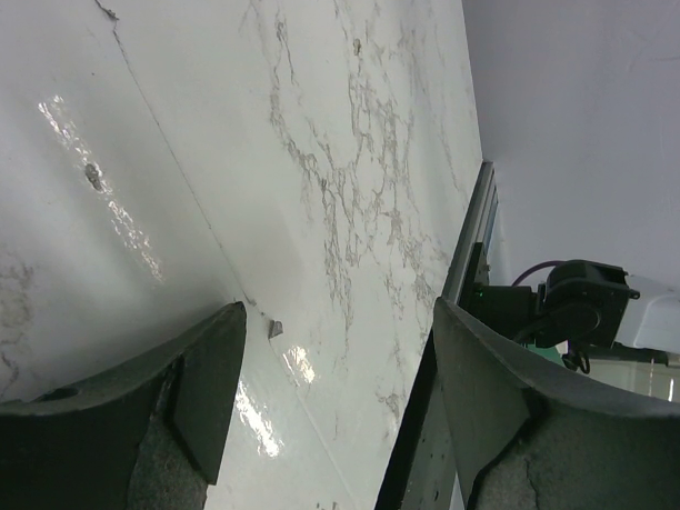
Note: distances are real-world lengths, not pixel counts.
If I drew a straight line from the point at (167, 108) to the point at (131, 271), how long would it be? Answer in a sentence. The direct distance between the point at (167, 108) and the point at (131, 271) works out to 5.0 centimetres.
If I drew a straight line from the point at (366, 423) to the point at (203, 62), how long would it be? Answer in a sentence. The direct distance between the point at (366, 423) and the point at (203, 62) works out to 20.1 centimetres.
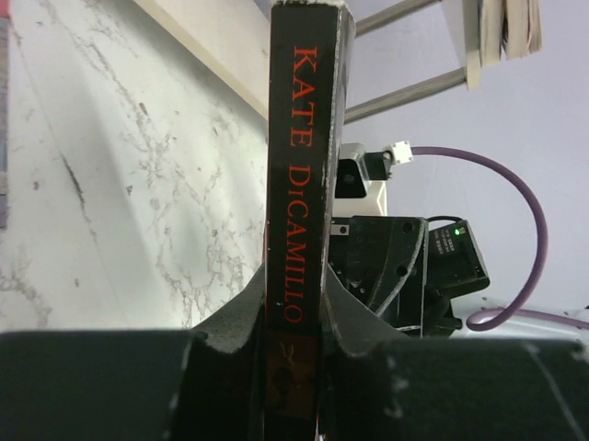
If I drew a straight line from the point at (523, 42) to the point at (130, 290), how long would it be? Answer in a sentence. The direct distance between the point at (523, 42) and the point at (130, 290) works out to 47.1 centimetres.
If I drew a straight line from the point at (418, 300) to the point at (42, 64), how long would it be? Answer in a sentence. The direct distance between the point at (418, 300) and the point at (42, 64) works out to 34.9 centimetres.
